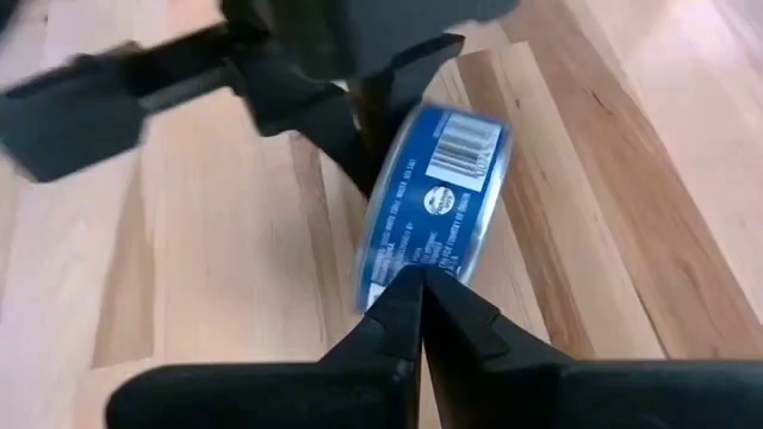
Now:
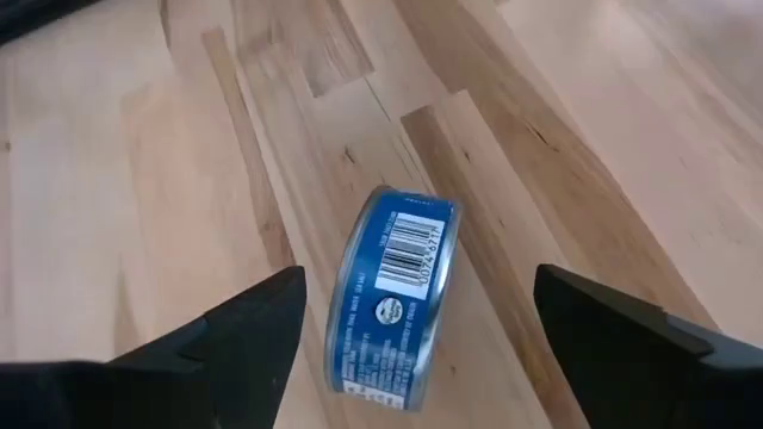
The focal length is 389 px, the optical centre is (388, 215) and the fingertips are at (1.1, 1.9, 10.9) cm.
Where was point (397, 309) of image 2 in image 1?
[448, 199]
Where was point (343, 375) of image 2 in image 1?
[373, 278]
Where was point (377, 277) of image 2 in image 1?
[428, 164]
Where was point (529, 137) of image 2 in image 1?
[585, 98]
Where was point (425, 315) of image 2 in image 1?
[476, 209]
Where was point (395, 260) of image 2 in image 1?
[449, 151]
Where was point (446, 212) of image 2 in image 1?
[501, 124]
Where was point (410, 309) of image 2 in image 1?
[463, 200]
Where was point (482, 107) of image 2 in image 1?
[540, 61]
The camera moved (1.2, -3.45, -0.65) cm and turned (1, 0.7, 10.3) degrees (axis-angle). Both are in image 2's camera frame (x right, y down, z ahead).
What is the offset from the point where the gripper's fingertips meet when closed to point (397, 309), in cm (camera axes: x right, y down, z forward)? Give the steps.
In image 1: (448, 199)
Lens distortion: small
Corrected for the turn = (448, 199) rotated by (-1, -0.7, -10.3) degrees = (440, 196)
Parallax in y = 196 − 309 = -113 px
Pixels from centre = 196 − 215 = -19 px
Depth = (focal length × move down − pixels from centre × move ahead) ÷ parallax = (389 × (-3.45) − (-19) × (-0.65)) ÷ (-113) = (-1342.05 − 12.35) ÷ (-113) = -1354.4 ÷ (-113) = 12.0 cm
Right of the camera = (x − centre x) × depth ÷ focal length = (397 − 388) × 12.0 ÷ 389 = 0.3 cm
Down from the camera = (y − centre y) × depth ÷ focal length = (309 − 215) × 12.0 ÷ 389 = 2.9 cm
Offset = (right, down, depth) − fingertips = (0.3, 2.9, 12.0) − (1.1, 1.9, 10.9) = (-0.8, 1.0, 1.1) cm
Would closing now pinch that exact spot? maybe
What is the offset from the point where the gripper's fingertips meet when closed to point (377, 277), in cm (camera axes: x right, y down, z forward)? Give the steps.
In image 1: (428, 164)
Lens distortion: small
Corrected for the turn = (428, 164) rotated by (-1, -0.7, -10.3) degrees = (414, 165)
Parallax in y = 165 − 277 = -112 px
Pixels from centre = 165 − 215 = -50 px
Depth = (focal length × move down − pixels from centre × move ahead) ÷ parallax = (389 × (-3.45) − (-50) × (-0.65)) ÷ (-112) = (-1342.05 − 32.5) ÷ (-112) = -1374.55 ÷ (-112) = 12.3 cm
Right of the camera = (x − centre x) × depth ÷ focal length = (377 − 388) × 12.3 ÷ 389 = -0.3 cm
Down from the camera = (y − centre y) × depth ÷ focal length = (277 − 215) × 12.3 ÷ 389 = 2.0 cm
Offset = (right, down, depth) − fingertips = (-0.3, 2.0, 12.3) − (1.1, 1.9, 10.9) = (-1.4, 0.1, 1.4) cm
Would closing now pinch that exact spot? maybe
